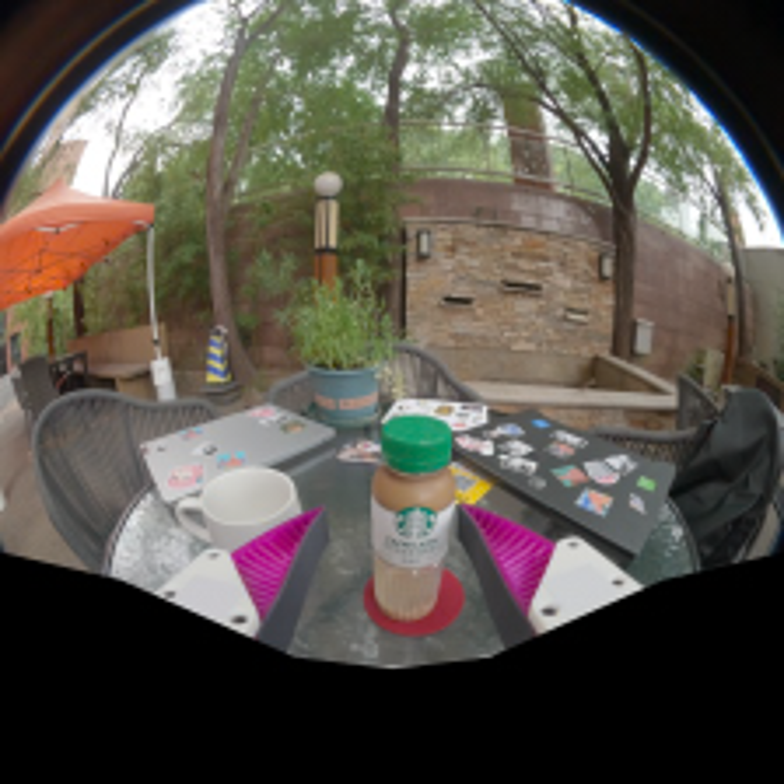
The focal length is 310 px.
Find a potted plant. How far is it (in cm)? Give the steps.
Position in the image: (344, 334)
Edges: (322, 283), (372, 418)
Apparent size = √((372 - 322)² + (418 - 283)²) = 144 px
True size ≈ 27.3 cm
Distance from the camera = focal length · true size / apparent size = 310 · 27.3 / 144 = 58.8 cm
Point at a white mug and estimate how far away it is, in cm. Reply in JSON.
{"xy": [236, 509], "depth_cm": 26.3}
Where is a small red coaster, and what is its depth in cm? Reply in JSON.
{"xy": [446, 607], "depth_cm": 21.0}
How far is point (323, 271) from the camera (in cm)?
236.9
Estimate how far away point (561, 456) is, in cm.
40.6
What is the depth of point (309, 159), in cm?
236.5
